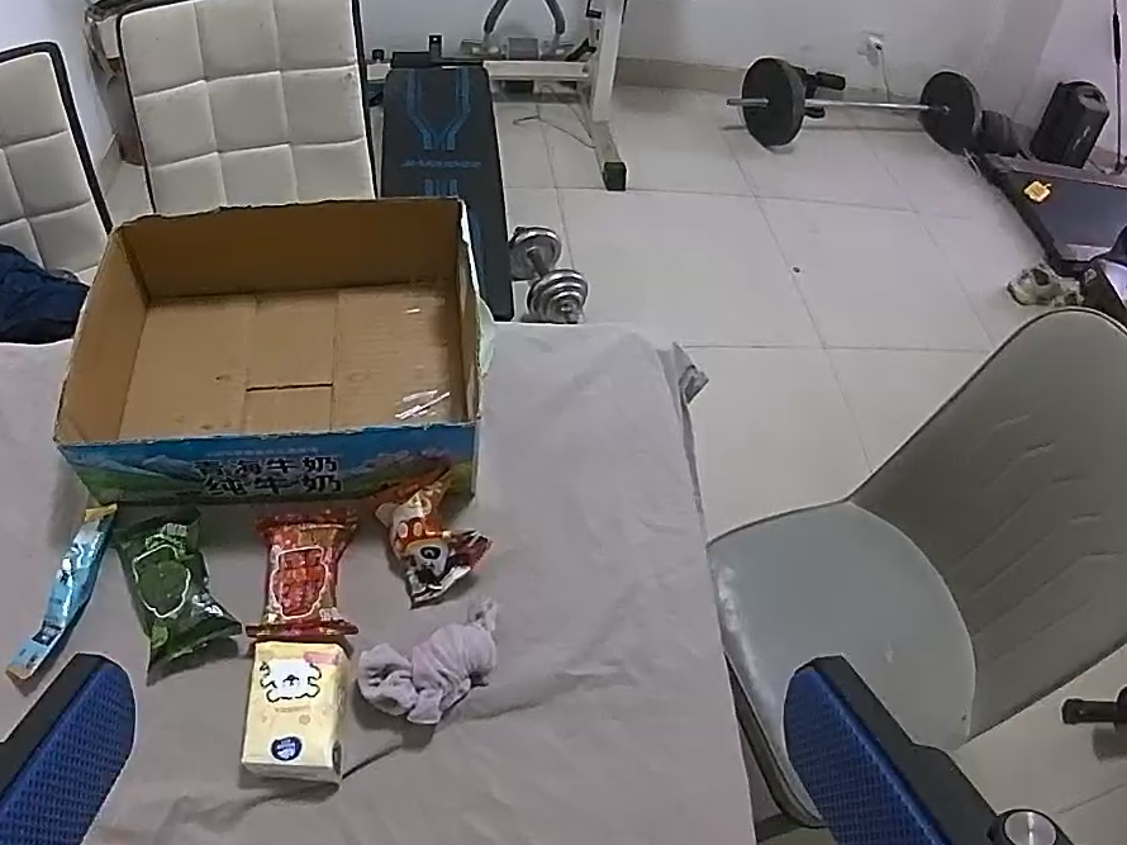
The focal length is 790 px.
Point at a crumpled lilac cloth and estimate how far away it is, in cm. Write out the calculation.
Position in the image: (437, 664)
Opposite edges: (368, 701), (498, 648)
Size in pixels = sqrt((498 - 368)**2 + (701 - 648)**2) = 140 px
Real size ~ 9.6 cm
Depth = focal length * real size / size in pixels = 790 * 9.6 / 140 = 54.2 cm
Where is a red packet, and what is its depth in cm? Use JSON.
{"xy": [304, 575], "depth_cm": 56.3}
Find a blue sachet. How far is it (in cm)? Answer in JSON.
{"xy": [63, 592], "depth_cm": 54.7}
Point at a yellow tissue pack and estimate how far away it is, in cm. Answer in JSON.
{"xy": [295, 708], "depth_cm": 48.5}
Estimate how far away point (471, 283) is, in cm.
62.3
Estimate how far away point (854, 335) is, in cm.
169.8
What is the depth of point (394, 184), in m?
1.706
